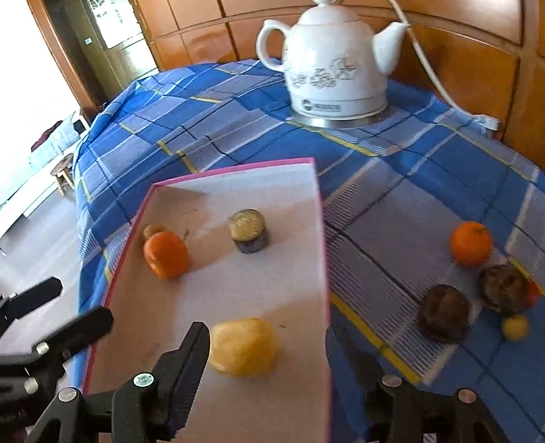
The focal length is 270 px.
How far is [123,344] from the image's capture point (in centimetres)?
20.0

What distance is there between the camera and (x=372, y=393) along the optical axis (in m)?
0.066

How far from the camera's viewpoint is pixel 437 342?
157 millimetres

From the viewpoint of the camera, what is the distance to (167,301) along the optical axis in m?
0.222

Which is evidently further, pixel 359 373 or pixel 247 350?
pixel 247 350

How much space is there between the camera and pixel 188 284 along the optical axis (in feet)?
0.754

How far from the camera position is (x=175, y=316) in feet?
0.688

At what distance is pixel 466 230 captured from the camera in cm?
18.1

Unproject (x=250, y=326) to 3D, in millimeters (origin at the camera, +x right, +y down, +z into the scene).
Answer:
(-14, 67, 164)

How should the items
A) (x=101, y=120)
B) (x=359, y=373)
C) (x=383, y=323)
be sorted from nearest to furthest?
(x=359, y=373), (x=383, y=323), (x=101, y=120)

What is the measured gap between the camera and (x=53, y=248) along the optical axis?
1.286 metres

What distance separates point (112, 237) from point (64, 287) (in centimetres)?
115.6

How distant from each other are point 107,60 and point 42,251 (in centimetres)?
331.2

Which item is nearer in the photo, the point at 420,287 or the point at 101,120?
the point at 420,287

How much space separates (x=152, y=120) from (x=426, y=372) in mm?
675

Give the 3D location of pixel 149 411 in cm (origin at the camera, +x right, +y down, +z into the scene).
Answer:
(-3.5, 5.2, 5.6)

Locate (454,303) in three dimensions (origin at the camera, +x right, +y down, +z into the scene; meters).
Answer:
(0.129, 0.053, 0.152)

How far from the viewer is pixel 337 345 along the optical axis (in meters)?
0.099

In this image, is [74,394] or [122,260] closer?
[74,394]

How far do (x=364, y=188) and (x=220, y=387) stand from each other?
0.733 feet

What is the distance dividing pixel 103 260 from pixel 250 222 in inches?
7.88

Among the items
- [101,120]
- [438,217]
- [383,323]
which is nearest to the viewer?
[383,323]

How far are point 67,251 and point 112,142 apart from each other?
109.9cm
